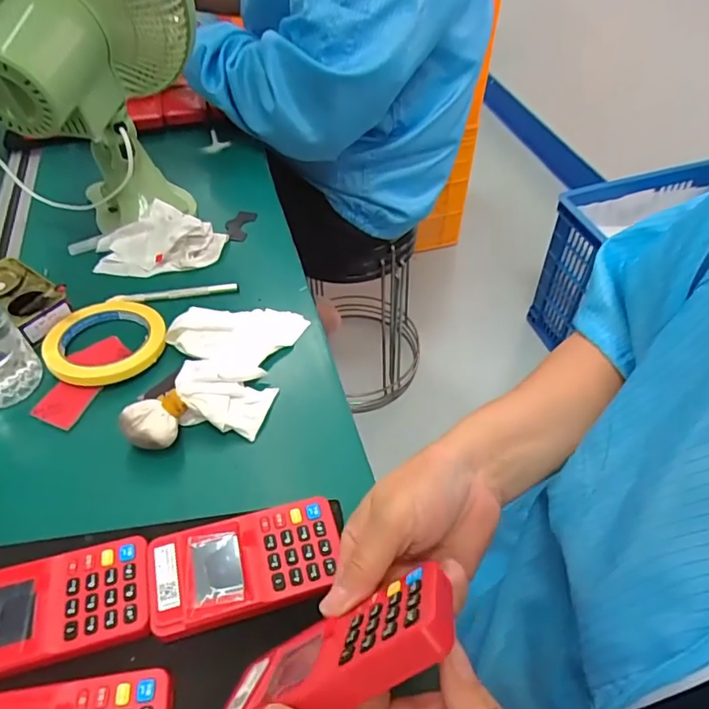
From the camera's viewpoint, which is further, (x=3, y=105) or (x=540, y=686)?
(x=3, y=105)

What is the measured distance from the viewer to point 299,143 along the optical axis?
2.288 feet

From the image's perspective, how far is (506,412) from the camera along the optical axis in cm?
33.2

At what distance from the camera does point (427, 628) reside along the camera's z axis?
0.206 metres

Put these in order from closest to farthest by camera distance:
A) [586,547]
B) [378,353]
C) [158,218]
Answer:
[586,547] < [158,218] < [378,353]

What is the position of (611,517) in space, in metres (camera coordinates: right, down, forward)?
(0.124, 0.079, 0.252)

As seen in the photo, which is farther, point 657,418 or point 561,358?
point 561,358

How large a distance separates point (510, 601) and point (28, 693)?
0.922 ft

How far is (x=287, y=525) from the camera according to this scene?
0.345 metres

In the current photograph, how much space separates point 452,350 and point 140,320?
148.5 cm

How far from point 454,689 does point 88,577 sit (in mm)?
237

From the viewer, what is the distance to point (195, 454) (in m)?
0.414

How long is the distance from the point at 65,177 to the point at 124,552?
57.9 centimetres

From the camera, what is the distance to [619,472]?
10.62 inches

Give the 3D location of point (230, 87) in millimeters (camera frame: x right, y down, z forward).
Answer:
(-154, -333, 651)

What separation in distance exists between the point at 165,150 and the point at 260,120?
185 millimetres

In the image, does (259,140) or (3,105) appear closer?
(3,105)

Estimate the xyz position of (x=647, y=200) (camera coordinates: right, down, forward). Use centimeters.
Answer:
(75.5, -39.6, 136.0)

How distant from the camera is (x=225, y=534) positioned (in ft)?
1.106

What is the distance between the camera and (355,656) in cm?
21.4

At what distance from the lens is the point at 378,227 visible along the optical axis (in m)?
0.897

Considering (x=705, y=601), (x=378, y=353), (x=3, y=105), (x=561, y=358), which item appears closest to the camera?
(x=705, y=601)

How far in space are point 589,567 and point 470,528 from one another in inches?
2.62
